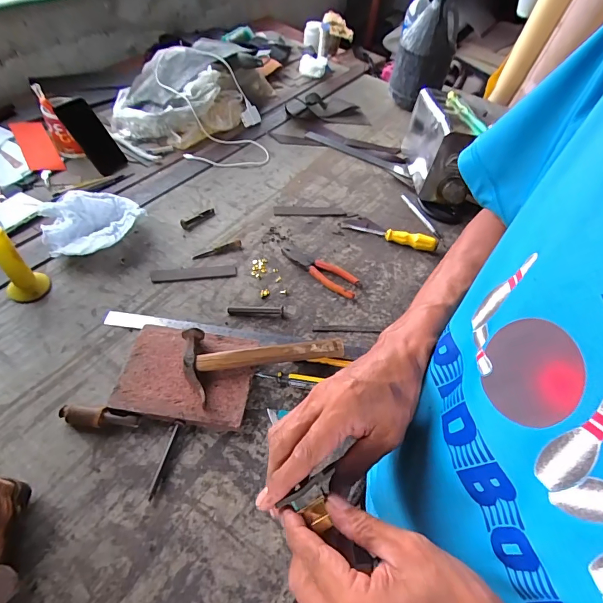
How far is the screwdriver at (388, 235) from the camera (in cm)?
78.0
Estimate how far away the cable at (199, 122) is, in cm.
94.1
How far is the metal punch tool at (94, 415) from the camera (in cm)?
49.9
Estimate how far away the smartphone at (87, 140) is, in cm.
83.3
